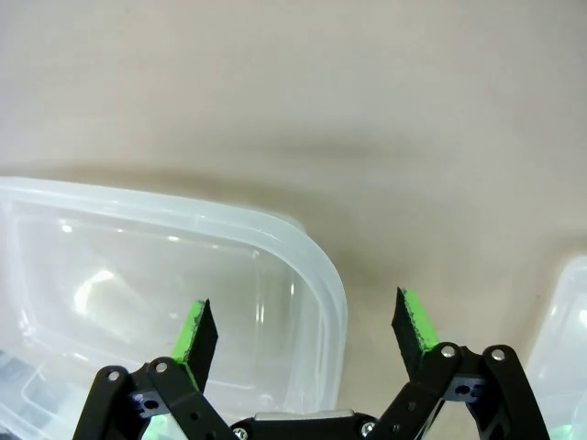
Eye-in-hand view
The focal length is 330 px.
Input: Check which of the spot at (27, 292) and the spot at (304, 195) is farther from the camera. Reply in plain English.
Output: The spot at (27, 292) sits farther back.
Input: How far away does the spot at (536, 57) sit from the point where this was shot? Reply in plain English.
Output: The camera is 14.3 centimeters from the spot at (536, 57).
Input: Which sits further from the lens, the spot at (512, 336) or the spot at (67, 284)? Reply in plain English.
Output: The spot at (67, 284) is the more distant one.
Input: For this image, determine the depth of the spot at (45, 158). Reply in plain English.
Output: Roughly 19.8 centimeters from the viewpoint.
Input: How far away from the viewer does the spot at (575, 265) sit? Reply in plain English.
Output: Its depth is about 17.1 centimeters.
Input: Measure the spot at (45, 158) to the spot at (304, 195), straight line. Reply in plain English.
Output: roughly 19.8 centimeters
